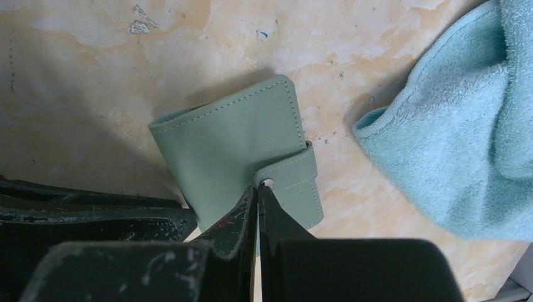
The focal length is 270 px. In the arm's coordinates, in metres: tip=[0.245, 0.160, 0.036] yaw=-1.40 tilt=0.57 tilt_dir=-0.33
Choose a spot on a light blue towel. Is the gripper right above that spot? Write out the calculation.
Light blue towel: at (449, 139)
Where the gripper would land: (248, 171)
Error right in the image ≈ 0.144 m
Error up in the image ≈ 0.012 m
Image right, in the arm's axes = (cos(yaw), sin(yaw)) = (cos(-1.40), sin(-1.40)) = (0.170, -0.985)
Image up, in the arm's axes = (-sin(yaw), cos(yaw)) = (0.985, 0.170)
Move = error right × image right + error up × image up = 0.144 × (0.170, -0.985) + 0.012 × (0.985, 0.170) = (0.036, -0.140) m
New position = tip + move = (0.245, 0.160) + (0.036, -0.140) = (0.281, 0.020) m
Length of the move = √(0.036² + (-0.140)²) = 0.145 m
Lined up (within 0.02 m)? 0.145 ≥ 0.02, so no
